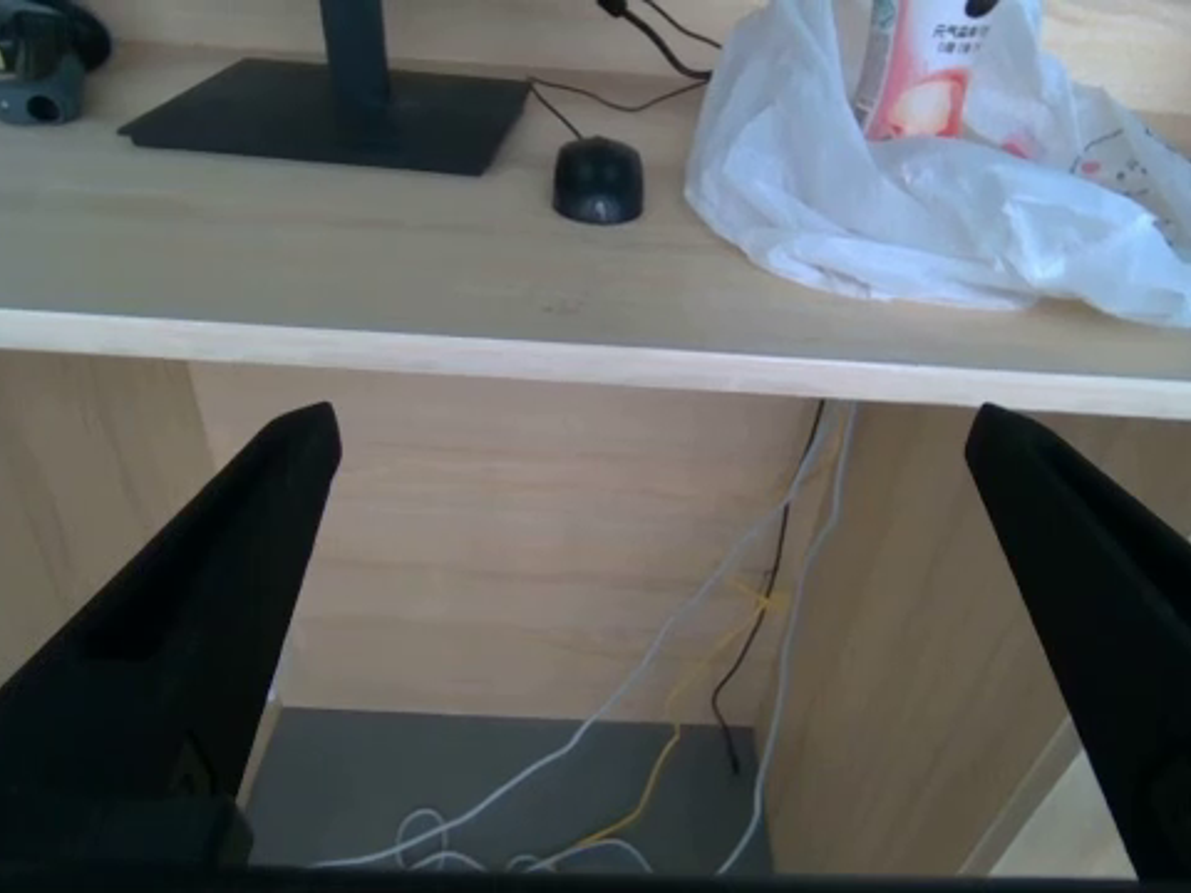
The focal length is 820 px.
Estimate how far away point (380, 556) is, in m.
1.088
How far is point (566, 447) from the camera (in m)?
0.970
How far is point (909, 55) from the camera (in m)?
0.418
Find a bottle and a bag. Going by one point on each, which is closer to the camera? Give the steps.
Bottle: at (906, 97), depth ≈ 43.2 cm
Bag: at (1001, 219), depth ≈ 33.5 cm
Comparison: 33.5 < 43.2
Answer: bag
